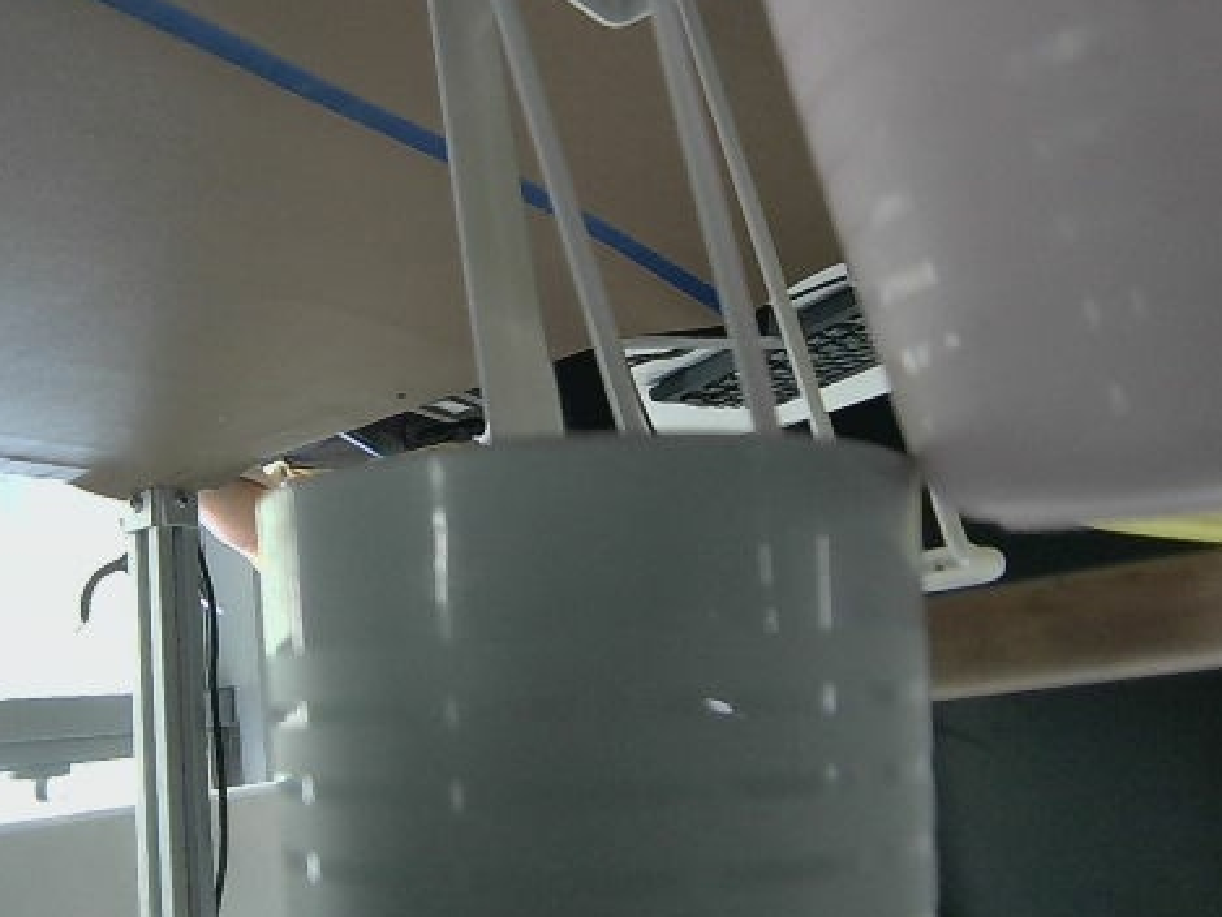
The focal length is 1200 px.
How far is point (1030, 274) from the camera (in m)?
0.095
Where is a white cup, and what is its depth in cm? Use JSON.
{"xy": [603, 704], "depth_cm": 9.3}
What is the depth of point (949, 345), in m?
0.104
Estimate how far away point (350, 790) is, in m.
0.101
